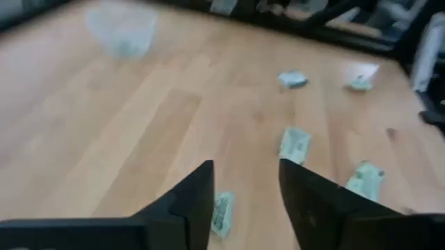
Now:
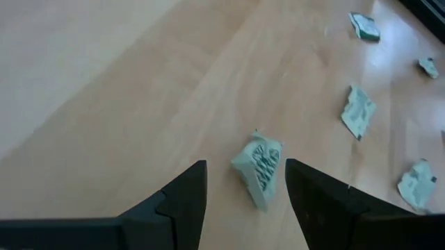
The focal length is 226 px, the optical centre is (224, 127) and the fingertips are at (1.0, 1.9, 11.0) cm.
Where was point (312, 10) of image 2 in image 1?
[246, 88]
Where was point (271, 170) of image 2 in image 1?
[223, 212]
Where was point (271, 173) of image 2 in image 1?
[223, 214]
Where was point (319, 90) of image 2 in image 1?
[257, 142]
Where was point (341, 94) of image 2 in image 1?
[277, 138]
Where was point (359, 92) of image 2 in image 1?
[291, 131]
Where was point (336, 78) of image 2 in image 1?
[272, 128]
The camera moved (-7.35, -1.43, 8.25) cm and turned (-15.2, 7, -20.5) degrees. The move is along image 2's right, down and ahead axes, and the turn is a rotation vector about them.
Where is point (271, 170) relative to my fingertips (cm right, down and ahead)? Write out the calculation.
Same point in image 1: (223, 212)
Lens distortion: small
Corrected for the turn = (223, 212) rotated by (15.2, -7, 20.5) degrees = (178, 140)
Shift in x = 178 - 271 = -93 px
Pixels from centre = 178 - 224 = -46 px
Depth = (focal length * move right - pixels from centre * move ahead) / shift = (226 * (-7.35) - (-46) * 8.25) / (-93) = (-1661.1 - (-379.5)) / (-93) = -1281.6 / (-93) = 13.8 cm
Right of the camera = (x - centre x) * depth / focal length = (271 - 224) * 13.8 / 226 = 2.9 cm
Down from the camera = (y - centre y) * depth / focal length = (170 - 127) * 13.8 / 226 = 2.6 cm
Offset = (right, down, depth) - fingertips = (2.9, 2.6, 13.8) - (1.0, 1.9, 11.0) = (1.9, 0.7, 2.8) cm
Between the fingers? no
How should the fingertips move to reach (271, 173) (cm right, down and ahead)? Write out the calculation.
Same point in image 1: (223, 214)
Lens distortion: small
Corrected for the turn = (223, 214) rotated by (15.2, -7, 20.5) degrees = (178, 142)
Shift in x = 178 - 271 = -93 px
Pixels from centre = 178 - 224 = -46 px
Depth = (focal length * move right - pixels from centre * move ahead) / shift = (226 * (-7.35) - (-46) * 8.25) / (-93) = (-1661.1 - (-379.5)) / (-93) = -1281.6 / (-93) = 13.8 cm
Right of the camera = (x - centre x) * depth / focal length = (271 - 224) * 13.8 / 226 = 2.9 cm
Down from the camera = (y - centre y) * depth / focal length = (173 - 127) * 13.8 / 226 = 2.8 cm
Offset = (right, down, depth) - fingertips = (2.9, 2.8, 13.8) - (1.0, 1.9, 11.0) = (1.9, 0.9, 2.8) cm
Between the fingers? no
